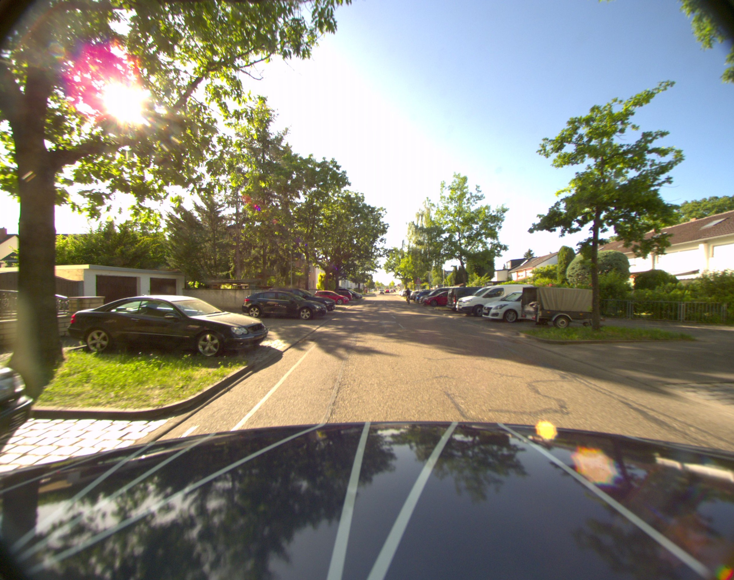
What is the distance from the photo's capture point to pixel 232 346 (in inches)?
261

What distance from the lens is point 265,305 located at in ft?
44.2

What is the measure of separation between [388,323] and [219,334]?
296 inches

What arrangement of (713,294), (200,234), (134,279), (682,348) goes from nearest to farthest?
(682,348), (713,294), (134,279), (200,234)

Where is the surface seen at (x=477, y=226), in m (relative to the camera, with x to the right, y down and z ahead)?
(8.07, -4.92, 19.07)

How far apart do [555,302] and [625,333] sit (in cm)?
218

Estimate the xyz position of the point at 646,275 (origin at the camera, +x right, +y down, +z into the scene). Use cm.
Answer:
(2177, -139, 2019)

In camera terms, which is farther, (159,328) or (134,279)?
(134,279)

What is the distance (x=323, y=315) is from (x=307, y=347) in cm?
601

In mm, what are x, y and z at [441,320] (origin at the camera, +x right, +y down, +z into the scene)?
(3915, 1457, 13852)

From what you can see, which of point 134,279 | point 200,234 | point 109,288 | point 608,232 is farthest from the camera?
point 200,234

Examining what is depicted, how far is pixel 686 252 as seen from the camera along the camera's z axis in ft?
74.0

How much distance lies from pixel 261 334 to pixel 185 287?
16168 millimetres

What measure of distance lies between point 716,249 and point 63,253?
4821cm

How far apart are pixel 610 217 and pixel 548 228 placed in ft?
5.20

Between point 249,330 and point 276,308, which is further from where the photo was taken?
point 276,308

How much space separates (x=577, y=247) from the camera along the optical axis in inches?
318

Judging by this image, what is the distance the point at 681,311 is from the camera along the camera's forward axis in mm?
11550

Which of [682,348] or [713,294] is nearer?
[682,348]

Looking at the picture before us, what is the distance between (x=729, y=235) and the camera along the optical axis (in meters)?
19.1

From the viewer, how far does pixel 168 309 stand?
6.25 meters

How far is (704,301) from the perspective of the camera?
448 inches

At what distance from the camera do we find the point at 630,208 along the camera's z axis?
277 inches
